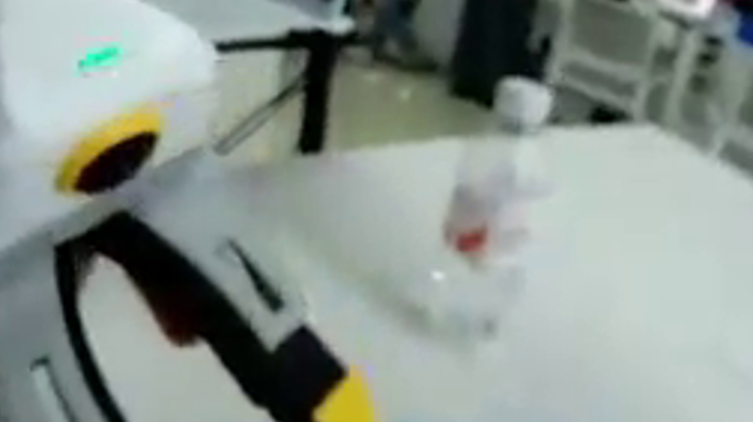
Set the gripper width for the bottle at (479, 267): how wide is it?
5 centimeters.
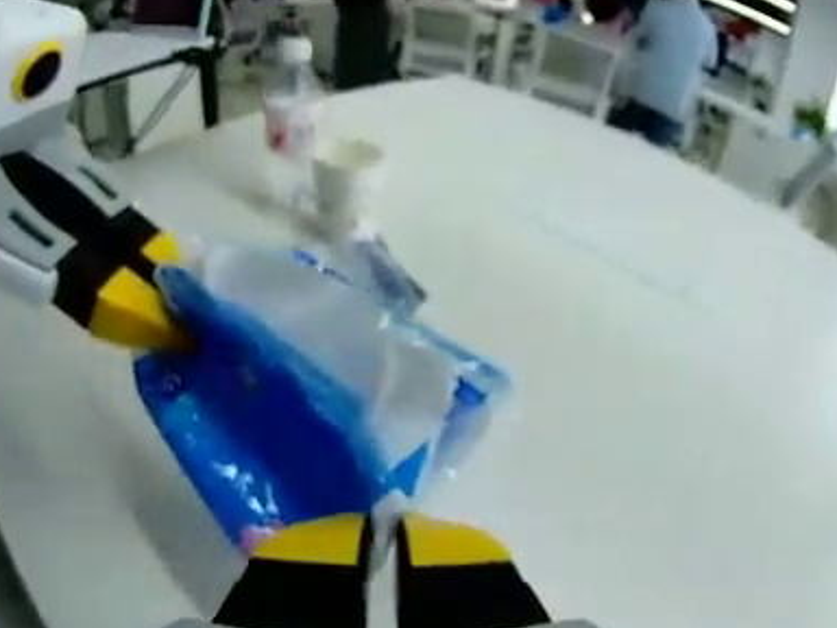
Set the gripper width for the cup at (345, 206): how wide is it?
6 centimeters.
